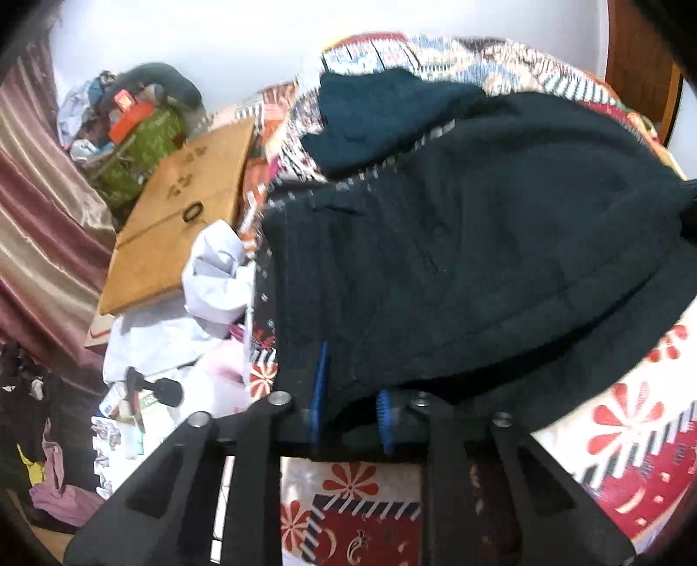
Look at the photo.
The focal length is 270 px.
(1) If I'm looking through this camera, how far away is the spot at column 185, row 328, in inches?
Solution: 14.2
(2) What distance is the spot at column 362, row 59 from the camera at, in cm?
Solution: 47.9
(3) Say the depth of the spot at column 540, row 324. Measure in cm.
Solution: 8.2
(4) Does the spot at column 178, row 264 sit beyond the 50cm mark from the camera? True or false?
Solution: false
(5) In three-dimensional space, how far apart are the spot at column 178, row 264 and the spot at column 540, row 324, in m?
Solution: 0.397
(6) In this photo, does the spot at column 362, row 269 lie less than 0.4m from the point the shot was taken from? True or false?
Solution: true
